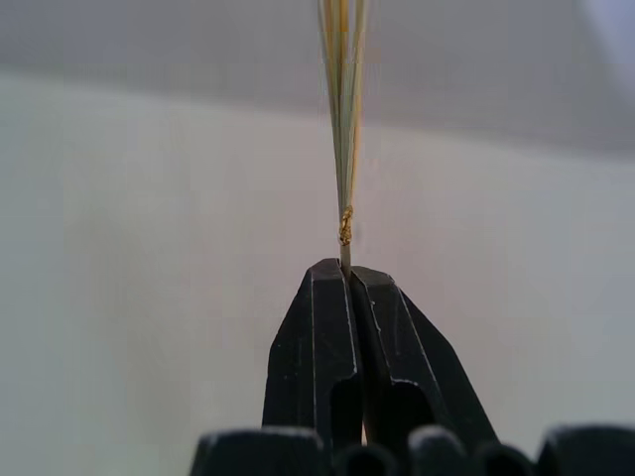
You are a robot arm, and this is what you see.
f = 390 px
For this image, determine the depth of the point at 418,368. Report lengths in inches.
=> 2.5
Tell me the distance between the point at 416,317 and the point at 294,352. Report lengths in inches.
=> 0.9
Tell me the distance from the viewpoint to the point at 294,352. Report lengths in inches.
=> 2.6
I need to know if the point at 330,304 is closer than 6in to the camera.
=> Yes
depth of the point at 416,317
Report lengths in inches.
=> 2.8
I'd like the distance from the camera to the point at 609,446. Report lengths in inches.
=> 1.9
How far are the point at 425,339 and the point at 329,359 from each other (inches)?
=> 0.7
